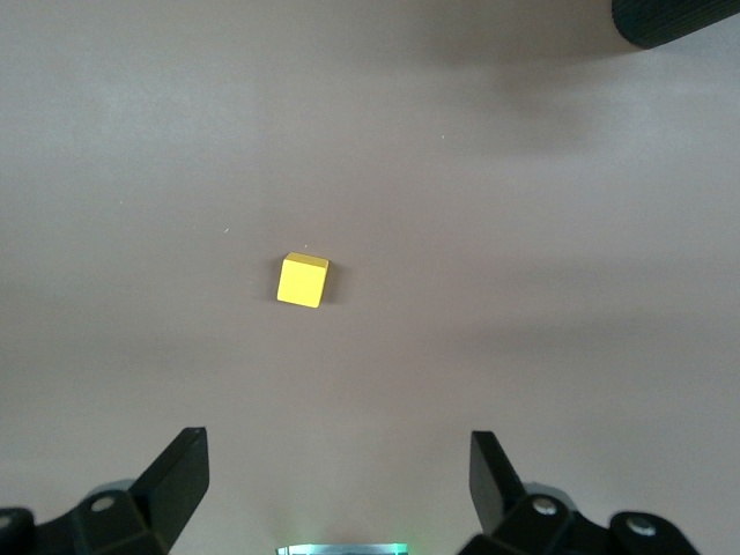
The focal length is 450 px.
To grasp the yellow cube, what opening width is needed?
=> The width across the yellow cube works out to 50 mm.
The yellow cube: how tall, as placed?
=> The yellow cube stands 49 mm high.
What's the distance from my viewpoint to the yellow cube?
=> Measured from the camera, the yellow cube is 515 mm away.
